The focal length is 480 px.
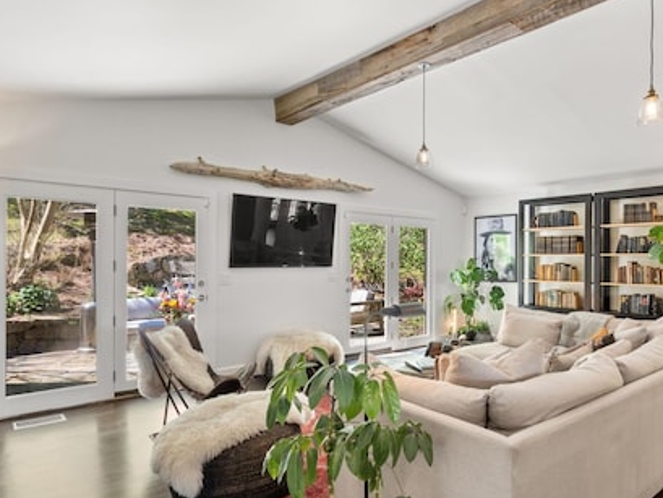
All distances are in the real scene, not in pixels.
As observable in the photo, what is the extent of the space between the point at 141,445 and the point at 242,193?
112 inches

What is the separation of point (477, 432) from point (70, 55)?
135 inches

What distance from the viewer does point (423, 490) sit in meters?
1.92

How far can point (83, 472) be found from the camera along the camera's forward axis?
3.16 meters

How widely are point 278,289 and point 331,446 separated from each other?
4120mm

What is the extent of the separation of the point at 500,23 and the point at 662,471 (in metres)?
2.95

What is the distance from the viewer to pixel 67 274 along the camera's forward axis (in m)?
4.58

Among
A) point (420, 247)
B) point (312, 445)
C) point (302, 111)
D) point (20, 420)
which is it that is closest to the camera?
point (312, 445)

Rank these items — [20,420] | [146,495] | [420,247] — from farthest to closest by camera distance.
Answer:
[420,247] > [20,420] > [146,495]

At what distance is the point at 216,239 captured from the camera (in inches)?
212

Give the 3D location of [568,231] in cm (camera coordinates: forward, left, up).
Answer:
(623, -329, 25)

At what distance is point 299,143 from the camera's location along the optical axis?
598 cm

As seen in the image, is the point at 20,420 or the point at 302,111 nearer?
the point at 20,420

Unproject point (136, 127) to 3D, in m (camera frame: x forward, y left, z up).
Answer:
(4.96, 1.85, 1.17)

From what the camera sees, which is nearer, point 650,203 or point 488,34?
point 488,34

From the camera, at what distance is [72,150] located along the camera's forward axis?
15.2 ft

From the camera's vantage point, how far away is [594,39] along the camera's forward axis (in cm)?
353

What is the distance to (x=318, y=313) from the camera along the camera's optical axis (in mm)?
6108

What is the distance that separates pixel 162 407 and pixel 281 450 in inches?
122

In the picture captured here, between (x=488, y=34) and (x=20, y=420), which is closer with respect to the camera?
(x=488, y=34)

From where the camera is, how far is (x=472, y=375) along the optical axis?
2202mm

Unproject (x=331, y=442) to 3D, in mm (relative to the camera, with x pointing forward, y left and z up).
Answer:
(1745, -8, -713)

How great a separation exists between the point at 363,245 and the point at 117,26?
4129 millimetres
